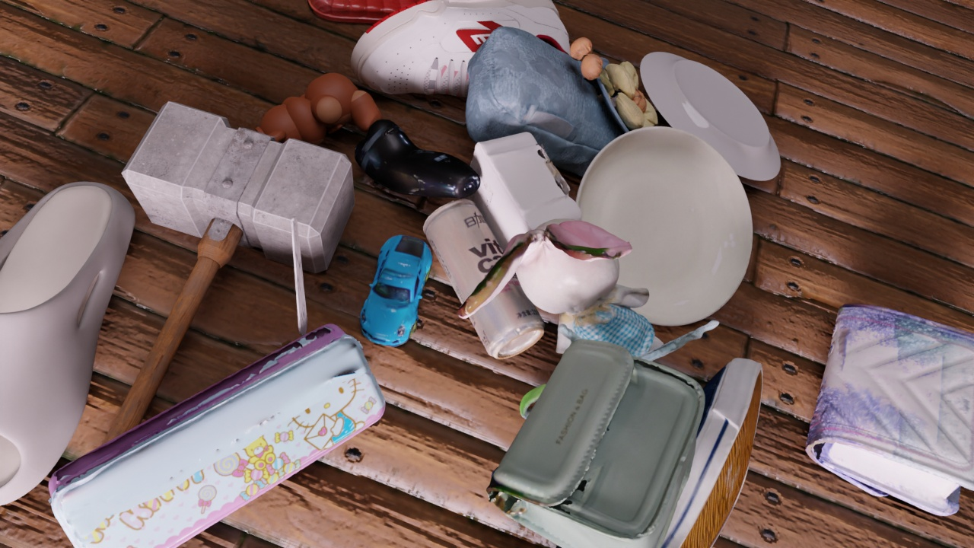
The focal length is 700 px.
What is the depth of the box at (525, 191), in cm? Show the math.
Edge pixels: (493, 139), (538, 227)
True size ≈ 8.8 cm
Apparent size = sqrt((538 - 493)^2 + (227 - 139)^2) = 99 px
Distance = focal length * true size / apparent size = 700 * 8.8 / 99 = 62.2 cm
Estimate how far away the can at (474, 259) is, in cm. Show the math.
Edge pixels: (444, 205), (523, 352)
True size ≈ 14.3 cm
Apparent size = sqrt((523 - 444)^2 + (352 - 205)^2) = 167 px
Distance = focal length * true size / apparent size = 700 * 14.3 / 167 = 59.9 cm
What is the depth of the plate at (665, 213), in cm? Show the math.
Edge pixels: (621, 134), (720, 309)
True size ≈ 18.5 cm
Apparent size = sqrt((720 - 621)^2 + (309 - 134)^2) = 201 px
Distance = focal length * true size / apparent size = 700 * 18.5 / 201 = 64.4 cm
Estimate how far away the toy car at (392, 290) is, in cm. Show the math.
Edge pixels: (409, 235), (381, 345)
True size ≈ 9.7 cm
Apparent size = sqrt((409 - 381)^2 + (345 - 235)^2) = 114 px
Distance = focal length * true size / apparent size = 700 * 9.7 / 114 = 59.6 cm
